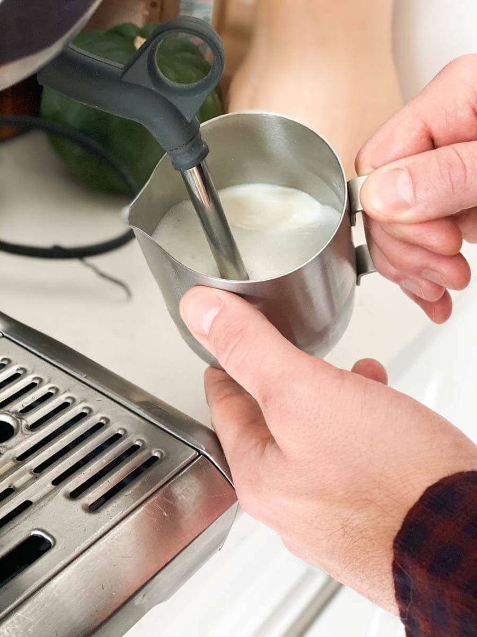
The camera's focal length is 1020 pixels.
A gripper closing on the black steam wand handle at 144,88 needs an opening of about 3 cm.
Width-wise, the stainless steel milk pitcher comes in at 9 cm.
Of the black steam wand handle at 144,88 and the stainless steel milk pitcher, the more distant from the viewpoint is the stainless steel milk pitcher.
